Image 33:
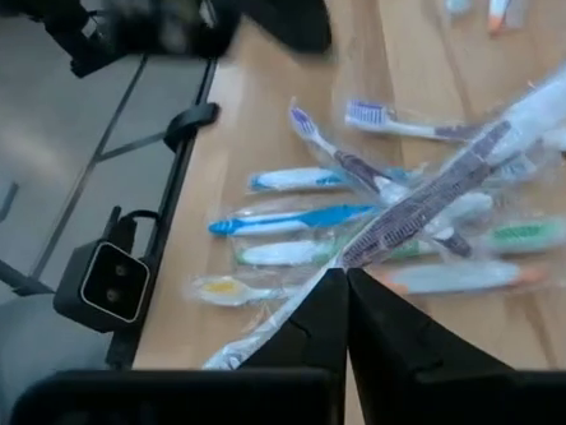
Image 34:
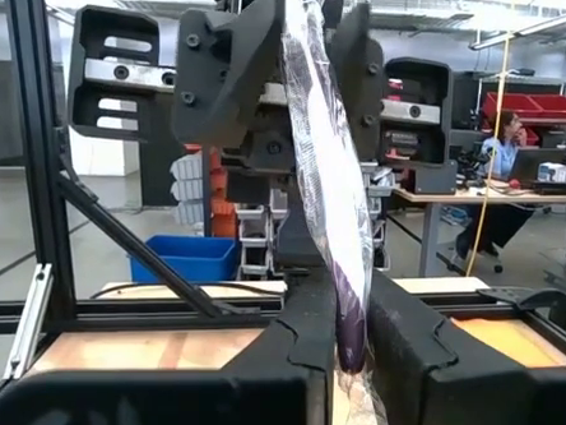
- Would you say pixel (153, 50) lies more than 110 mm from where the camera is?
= Yes.
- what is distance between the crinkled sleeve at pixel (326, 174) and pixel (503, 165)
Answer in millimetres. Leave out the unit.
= 2859
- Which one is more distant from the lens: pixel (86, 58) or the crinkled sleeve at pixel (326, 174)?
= pixel (86, 58)
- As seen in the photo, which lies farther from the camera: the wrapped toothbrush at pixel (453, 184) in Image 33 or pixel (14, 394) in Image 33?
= pixel (14, 394) in Image 33
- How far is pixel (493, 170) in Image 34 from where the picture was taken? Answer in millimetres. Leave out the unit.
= 2545
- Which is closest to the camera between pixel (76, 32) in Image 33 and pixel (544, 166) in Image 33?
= pixel (544, 166) in Image 33
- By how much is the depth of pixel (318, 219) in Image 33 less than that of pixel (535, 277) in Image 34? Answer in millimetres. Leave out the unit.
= 2603
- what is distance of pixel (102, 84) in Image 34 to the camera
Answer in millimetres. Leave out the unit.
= 184
